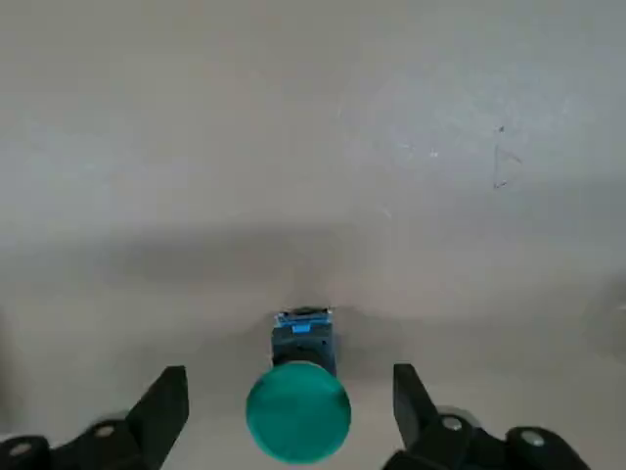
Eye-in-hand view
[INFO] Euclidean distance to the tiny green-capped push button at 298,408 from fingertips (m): 0.024
